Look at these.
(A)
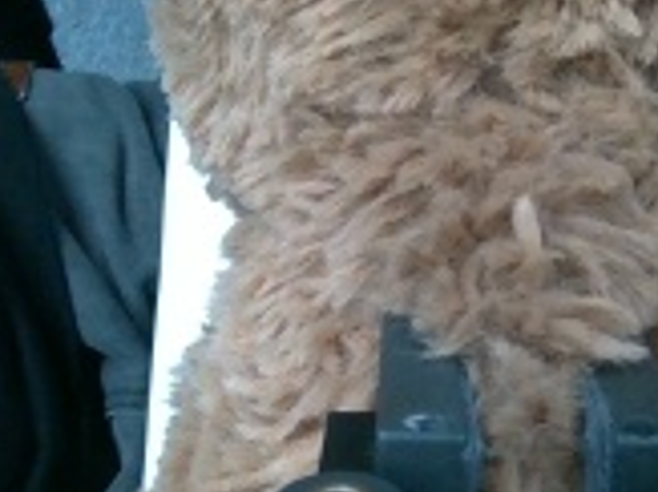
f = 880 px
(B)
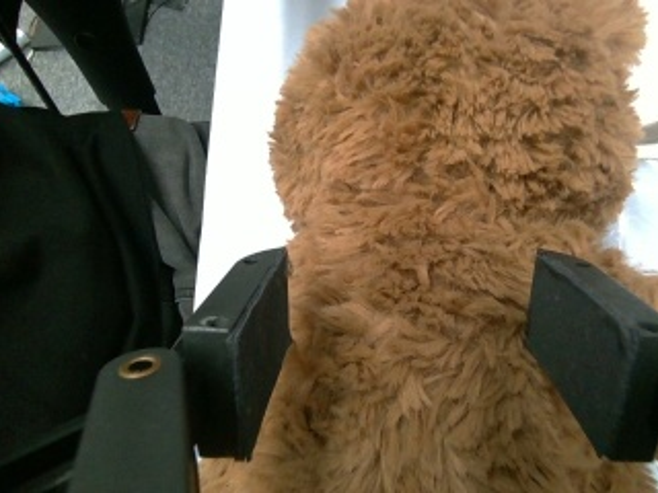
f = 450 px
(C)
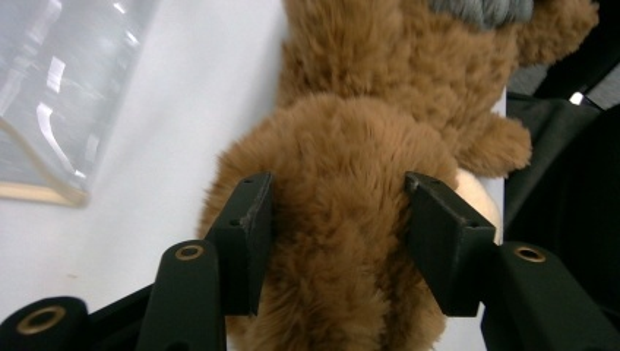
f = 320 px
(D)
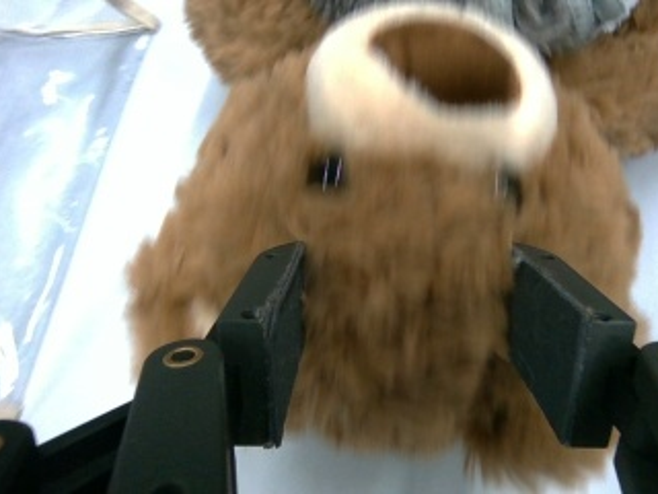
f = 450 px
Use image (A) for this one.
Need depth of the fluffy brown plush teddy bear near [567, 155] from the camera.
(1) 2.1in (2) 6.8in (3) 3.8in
(3) 3.8in
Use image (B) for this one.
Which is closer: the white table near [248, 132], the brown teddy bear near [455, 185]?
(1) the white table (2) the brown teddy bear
(2) the brown teddy bear
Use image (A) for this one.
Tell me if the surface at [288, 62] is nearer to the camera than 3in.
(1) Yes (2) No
(2) No
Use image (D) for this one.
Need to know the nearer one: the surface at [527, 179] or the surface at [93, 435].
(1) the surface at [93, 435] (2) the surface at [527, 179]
(1) the surface at [93, 435]
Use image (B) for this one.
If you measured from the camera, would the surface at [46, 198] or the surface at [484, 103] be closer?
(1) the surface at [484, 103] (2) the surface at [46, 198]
(1) the surface at [484, 103]
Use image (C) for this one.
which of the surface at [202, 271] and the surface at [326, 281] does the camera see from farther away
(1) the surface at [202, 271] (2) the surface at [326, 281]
(2) the surface at [326, 281]
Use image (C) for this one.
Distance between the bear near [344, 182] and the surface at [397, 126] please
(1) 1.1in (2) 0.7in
(1) 1.1in
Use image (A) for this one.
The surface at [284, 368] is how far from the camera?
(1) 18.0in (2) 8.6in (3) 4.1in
(3) 4.1in
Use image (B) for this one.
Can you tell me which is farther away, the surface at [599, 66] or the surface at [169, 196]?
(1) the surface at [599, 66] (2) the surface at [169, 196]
(2) the surface at [169, 196]
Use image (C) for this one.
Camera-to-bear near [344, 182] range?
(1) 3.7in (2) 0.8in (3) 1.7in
(1) 3.7in
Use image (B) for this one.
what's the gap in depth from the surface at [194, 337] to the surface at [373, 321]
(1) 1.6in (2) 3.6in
(1) 1.6in
